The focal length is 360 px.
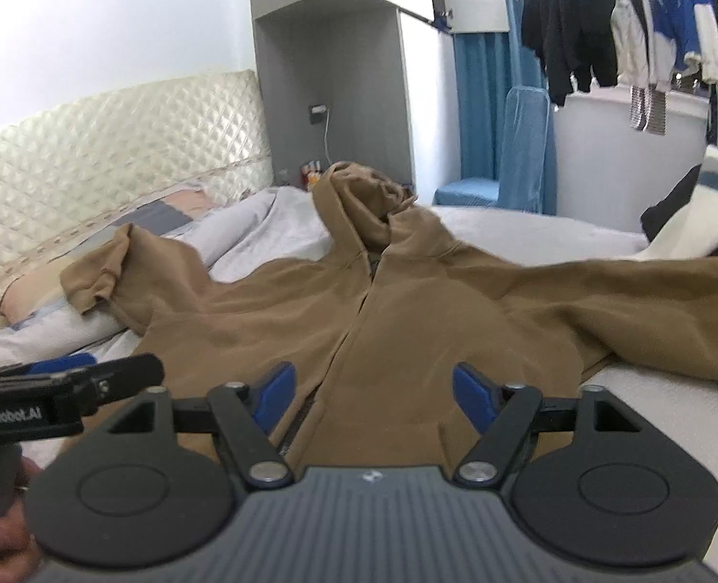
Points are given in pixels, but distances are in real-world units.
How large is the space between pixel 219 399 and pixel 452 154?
2362 millimetres

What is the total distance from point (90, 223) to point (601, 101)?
2.73m

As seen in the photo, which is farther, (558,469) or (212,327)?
(212,327)

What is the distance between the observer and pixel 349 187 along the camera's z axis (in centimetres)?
72.6

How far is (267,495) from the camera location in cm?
5.1

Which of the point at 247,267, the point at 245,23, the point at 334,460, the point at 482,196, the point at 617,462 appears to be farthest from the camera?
the point at 482,196

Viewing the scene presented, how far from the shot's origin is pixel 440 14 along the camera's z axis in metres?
1.75

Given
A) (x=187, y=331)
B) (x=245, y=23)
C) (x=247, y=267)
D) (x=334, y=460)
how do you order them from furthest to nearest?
(x=245, y=23) → (x=247, y=267) → (x=187, y=331) → (x=334, y=460)

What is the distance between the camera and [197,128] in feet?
3.71

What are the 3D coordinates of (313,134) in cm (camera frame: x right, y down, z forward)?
(-24.7, -84.1, 178.3)

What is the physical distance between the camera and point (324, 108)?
1719 millimetres

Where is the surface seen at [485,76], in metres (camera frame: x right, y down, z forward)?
(0.854, -1.480, 2.035)

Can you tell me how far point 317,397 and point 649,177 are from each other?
2.57m

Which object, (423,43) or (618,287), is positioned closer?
(618,287)

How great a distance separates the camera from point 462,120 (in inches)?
89.58

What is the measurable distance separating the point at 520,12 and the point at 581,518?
262.6cm

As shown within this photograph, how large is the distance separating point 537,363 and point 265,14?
168.2 centimetres

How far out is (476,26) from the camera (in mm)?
1852

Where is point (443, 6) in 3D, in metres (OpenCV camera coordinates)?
(0.539, -1.909, 1.793)

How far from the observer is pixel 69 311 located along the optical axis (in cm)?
49.3

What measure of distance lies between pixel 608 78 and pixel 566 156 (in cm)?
108.8

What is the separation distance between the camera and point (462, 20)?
1.87m
